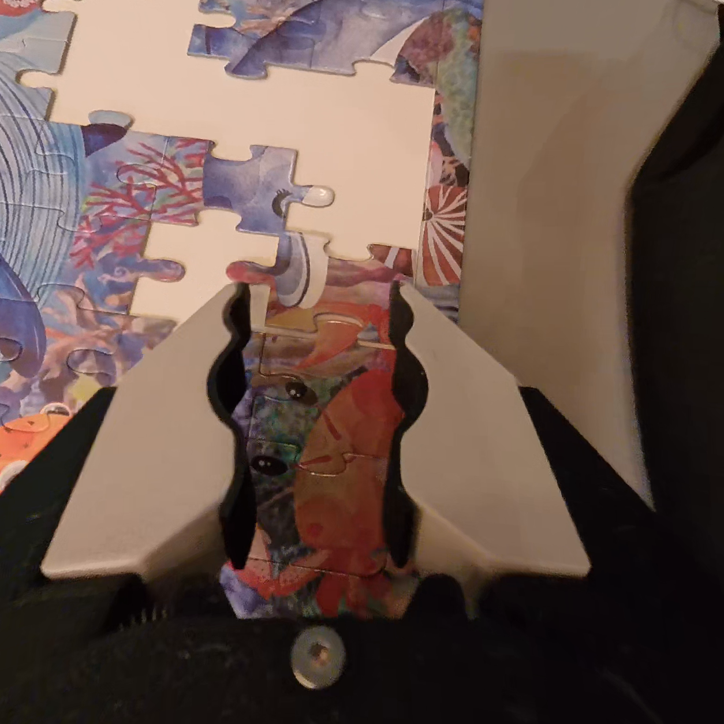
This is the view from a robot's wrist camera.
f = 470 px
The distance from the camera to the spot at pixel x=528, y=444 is 8.5 cm.
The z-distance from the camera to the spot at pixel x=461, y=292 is 15.9 cm.
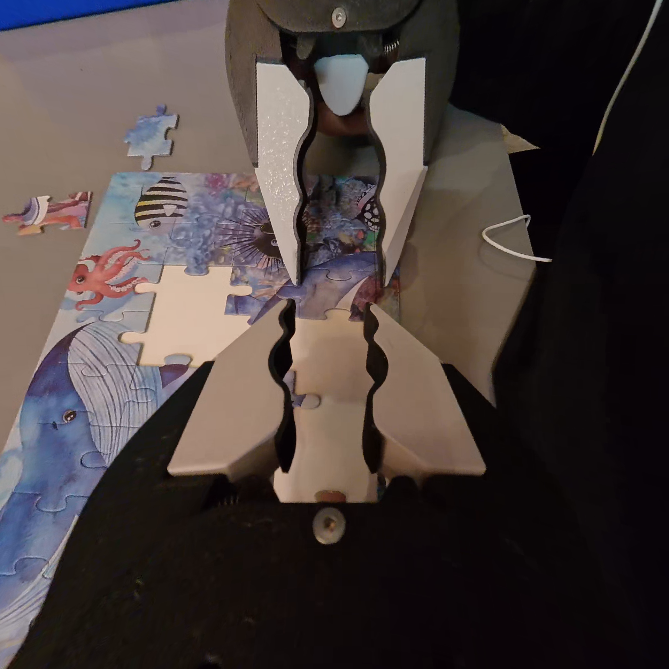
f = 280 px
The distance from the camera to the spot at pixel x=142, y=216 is 20.2 cm.
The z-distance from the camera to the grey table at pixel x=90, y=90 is 25.2 cm.
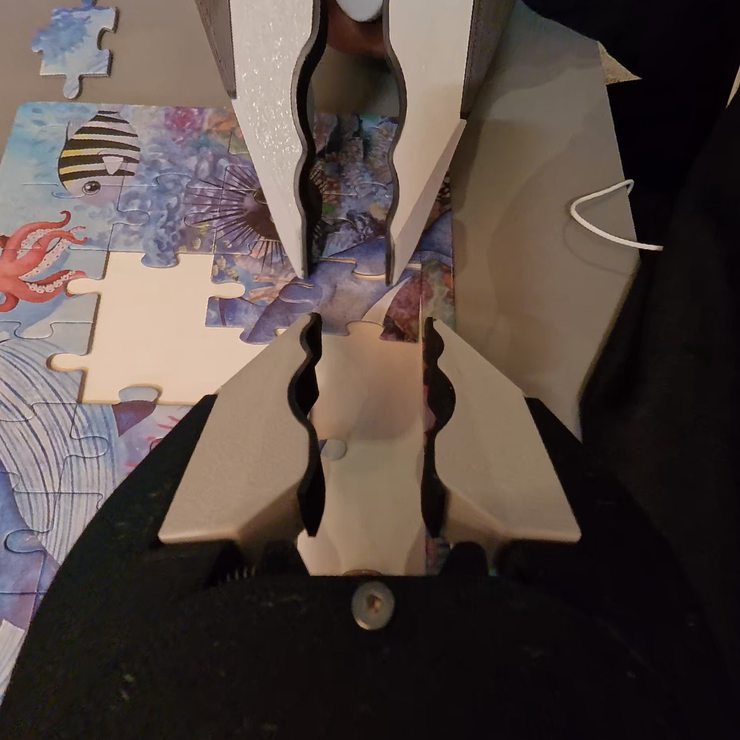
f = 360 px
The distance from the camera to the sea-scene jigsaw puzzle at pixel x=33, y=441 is 14.8 cm.
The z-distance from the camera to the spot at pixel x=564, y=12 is 19.1 cm.
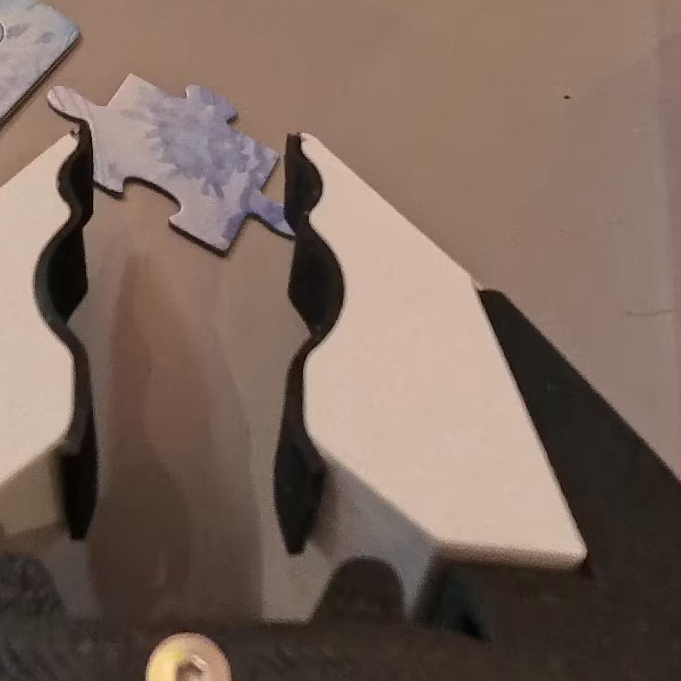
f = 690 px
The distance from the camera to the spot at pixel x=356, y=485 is 7.4 cm.
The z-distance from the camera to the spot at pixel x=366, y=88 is 19.7 cm.
